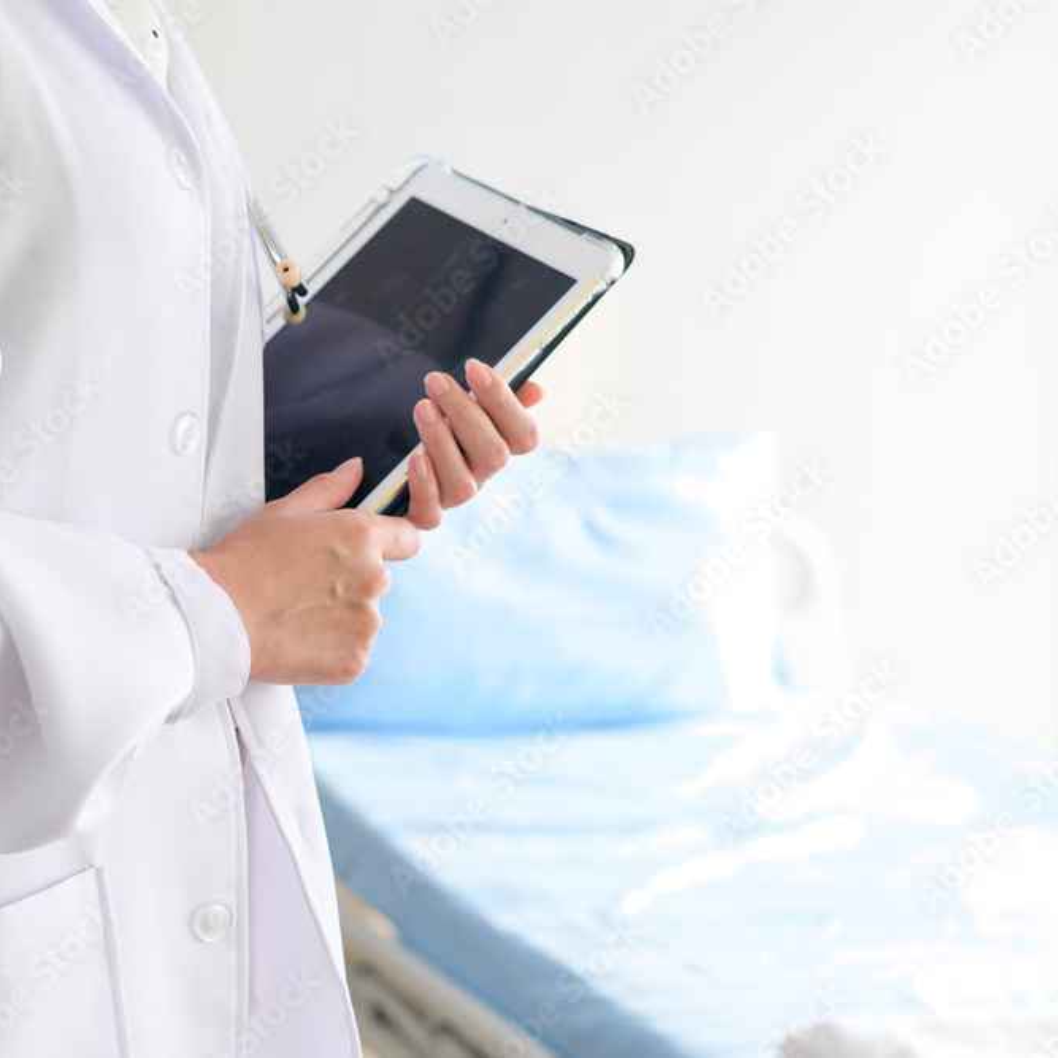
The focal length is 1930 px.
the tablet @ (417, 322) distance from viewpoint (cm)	86
